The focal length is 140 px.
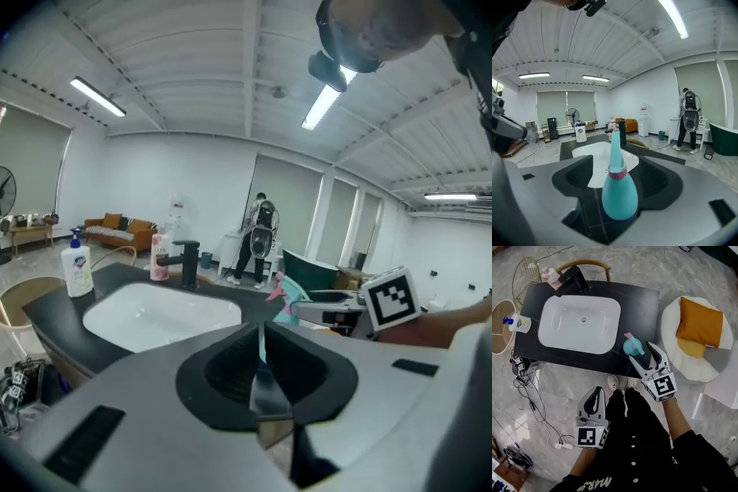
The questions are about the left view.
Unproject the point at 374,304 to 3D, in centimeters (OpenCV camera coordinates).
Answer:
(16.4, 7.6, 14.0)

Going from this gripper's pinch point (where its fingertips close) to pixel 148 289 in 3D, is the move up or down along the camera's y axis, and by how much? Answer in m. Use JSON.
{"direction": "down", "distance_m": 0.107}

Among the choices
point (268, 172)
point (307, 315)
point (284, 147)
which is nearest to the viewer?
point (307, 315)

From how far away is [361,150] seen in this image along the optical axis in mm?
1692

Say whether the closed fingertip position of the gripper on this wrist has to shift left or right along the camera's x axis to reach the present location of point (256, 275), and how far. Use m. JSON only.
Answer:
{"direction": "right", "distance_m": 0.159}

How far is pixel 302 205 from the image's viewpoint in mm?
2912

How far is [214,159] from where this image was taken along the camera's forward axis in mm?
2652

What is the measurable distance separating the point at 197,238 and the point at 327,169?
10.362 ft

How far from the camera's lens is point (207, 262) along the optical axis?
2710mm

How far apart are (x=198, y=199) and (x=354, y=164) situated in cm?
341.5

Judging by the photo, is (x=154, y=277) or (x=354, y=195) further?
(x=354, y=195)

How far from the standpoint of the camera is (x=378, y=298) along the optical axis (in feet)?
0.448

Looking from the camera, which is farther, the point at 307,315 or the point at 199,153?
the point at 199,153

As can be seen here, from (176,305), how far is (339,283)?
9.648ft

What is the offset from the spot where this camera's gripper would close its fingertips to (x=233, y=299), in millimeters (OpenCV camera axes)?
(-65, 155, 440)

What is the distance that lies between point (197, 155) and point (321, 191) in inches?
106.96

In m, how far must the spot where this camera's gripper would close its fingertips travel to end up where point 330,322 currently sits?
0.148

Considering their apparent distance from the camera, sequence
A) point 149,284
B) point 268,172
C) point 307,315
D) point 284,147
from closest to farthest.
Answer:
point 307,315 < point 149,284 < point 284,147 < point 268,172

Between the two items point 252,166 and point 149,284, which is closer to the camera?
point 149,284

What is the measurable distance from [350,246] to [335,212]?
936 millimetres

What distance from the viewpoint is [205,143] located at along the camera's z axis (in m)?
2.584

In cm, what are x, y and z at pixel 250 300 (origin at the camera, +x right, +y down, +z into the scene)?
(1.6, 21.9, 56.2)

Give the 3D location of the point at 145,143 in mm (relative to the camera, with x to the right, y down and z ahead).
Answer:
(-2281, -2277, 2529)

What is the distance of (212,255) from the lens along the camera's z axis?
9.020ft

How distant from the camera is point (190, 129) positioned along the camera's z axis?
238.7 centimetres

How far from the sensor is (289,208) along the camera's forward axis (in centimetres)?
292.9

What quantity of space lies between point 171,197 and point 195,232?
0.903m
